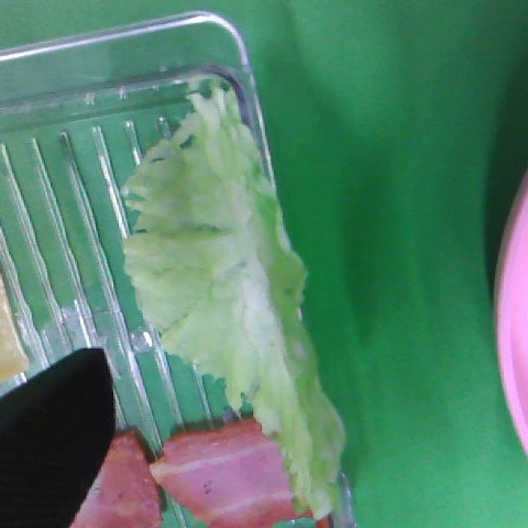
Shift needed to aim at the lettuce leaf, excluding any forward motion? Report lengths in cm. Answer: left 3.5, then up 0.1
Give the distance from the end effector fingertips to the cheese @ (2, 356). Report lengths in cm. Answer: 13.5
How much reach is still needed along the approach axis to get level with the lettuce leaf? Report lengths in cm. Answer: 5.6
